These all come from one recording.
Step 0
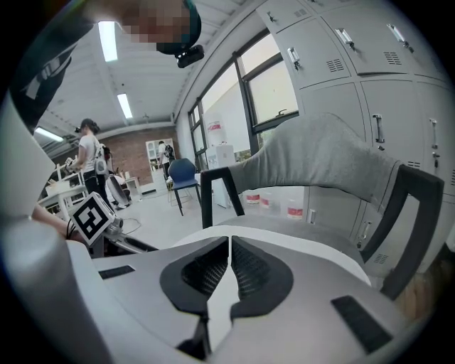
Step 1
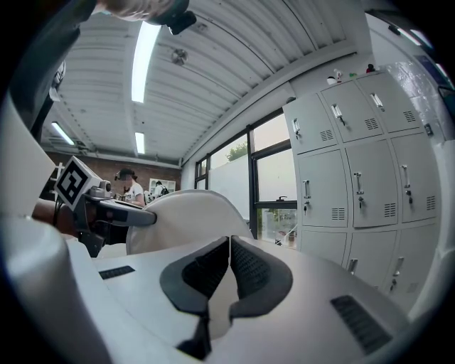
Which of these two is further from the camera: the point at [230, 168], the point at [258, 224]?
The point at [230, 168].

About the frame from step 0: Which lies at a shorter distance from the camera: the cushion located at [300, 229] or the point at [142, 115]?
The cushion located at [300, 229].

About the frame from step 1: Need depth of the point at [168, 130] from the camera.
About 2.44 m.

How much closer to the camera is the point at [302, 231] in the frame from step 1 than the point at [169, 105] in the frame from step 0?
2.34 m.

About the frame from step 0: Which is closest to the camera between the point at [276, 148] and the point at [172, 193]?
The point at [276, 148].

